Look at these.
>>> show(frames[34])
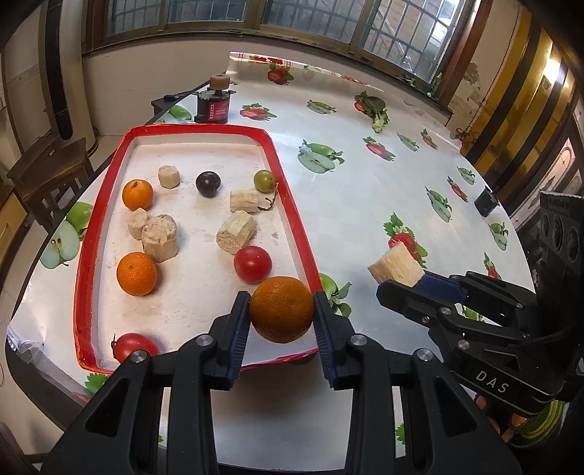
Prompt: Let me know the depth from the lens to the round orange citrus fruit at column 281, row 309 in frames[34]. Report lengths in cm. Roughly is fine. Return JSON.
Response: {"value_cm": 10}

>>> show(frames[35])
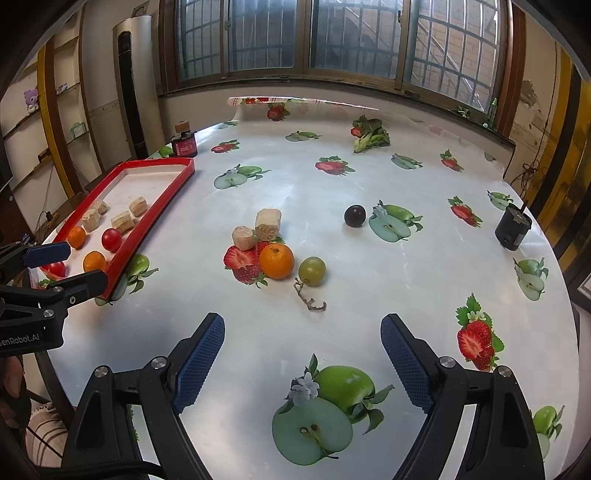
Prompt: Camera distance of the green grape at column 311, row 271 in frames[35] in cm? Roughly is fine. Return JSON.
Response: {"value_cm": 21}

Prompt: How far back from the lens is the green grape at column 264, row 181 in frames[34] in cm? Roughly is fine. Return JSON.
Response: {"value_cm": 25}

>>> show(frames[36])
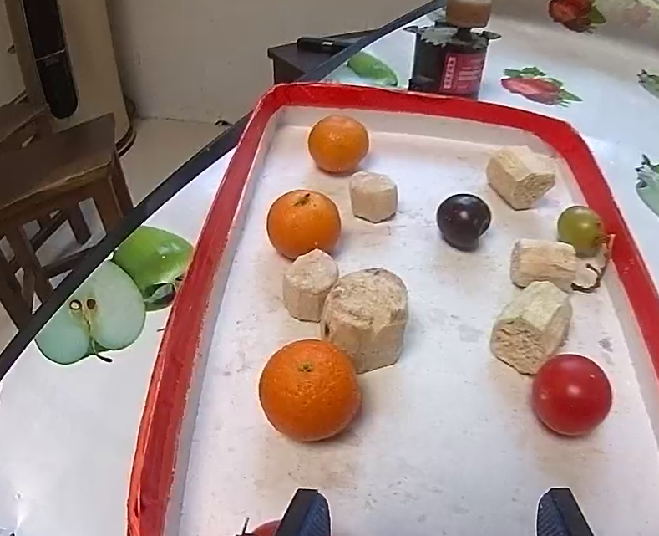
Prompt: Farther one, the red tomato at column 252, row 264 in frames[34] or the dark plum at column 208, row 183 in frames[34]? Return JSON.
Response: {"value": "dark plum"}

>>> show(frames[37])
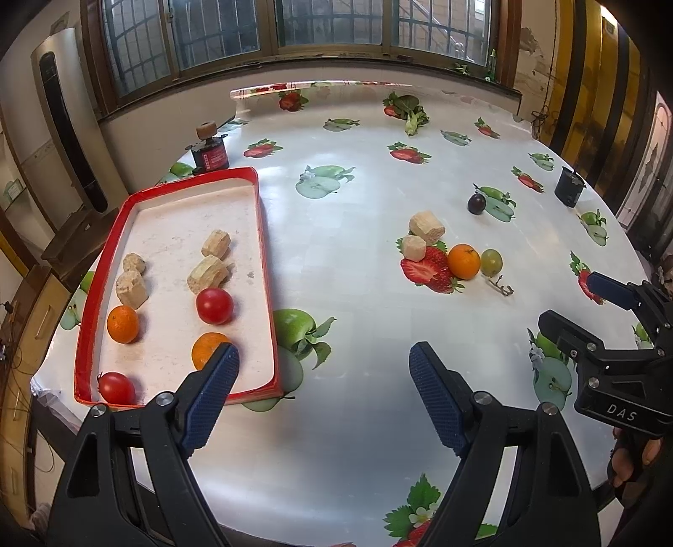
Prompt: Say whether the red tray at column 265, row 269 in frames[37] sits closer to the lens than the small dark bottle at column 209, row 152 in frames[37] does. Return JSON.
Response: {"value": true}

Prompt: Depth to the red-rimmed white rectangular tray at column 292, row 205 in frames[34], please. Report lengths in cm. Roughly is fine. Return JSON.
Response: {"value_cm": 23}

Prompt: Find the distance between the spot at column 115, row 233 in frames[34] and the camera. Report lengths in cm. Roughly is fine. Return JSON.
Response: {"value_cm": 19}

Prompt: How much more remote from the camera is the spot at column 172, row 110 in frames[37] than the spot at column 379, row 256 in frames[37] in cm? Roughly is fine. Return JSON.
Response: {"value_cm": 93}

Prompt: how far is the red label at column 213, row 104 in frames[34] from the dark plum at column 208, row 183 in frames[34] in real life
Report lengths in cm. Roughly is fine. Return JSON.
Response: {"value_cm": 18}

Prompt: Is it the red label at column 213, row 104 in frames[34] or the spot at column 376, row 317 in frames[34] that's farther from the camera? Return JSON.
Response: {"value": "red label at column 213, row 104 in frames[34]"}

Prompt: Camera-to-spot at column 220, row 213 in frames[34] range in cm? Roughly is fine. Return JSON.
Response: {"value_cm": 23}

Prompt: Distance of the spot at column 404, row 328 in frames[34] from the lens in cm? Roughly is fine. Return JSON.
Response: {"value_cm": 20}

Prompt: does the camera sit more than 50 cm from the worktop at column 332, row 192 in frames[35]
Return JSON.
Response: {"value": false}

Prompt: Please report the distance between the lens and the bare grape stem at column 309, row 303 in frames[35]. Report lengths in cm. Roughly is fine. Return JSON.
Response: {"value_cm": 21}

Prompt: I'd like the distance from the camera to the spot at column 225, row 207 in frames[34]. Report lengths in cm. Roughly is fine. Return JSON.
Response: {"value_cm": 24}

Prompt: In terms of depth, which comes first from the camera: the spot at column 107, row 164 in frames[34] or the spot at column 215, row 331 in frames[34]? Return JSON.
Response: {"value": "spot at column 215, row 331 in frames[34]"}

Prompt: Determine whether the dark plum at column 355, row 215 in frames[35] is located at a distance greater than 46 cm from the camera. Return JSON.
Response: {"value": false}

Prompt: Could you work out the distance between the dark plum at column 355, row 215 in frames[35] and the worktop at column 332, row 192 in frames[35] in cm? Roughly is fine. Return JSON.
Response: {"value_cm": 8}

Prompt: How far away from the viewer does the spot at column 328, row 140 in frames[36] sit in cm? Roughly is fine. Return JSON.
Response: {"value_cm": 28}

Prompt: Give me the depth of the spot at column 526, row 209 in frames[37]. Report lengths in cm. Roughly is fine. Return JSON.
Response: {"value_cm": 31}

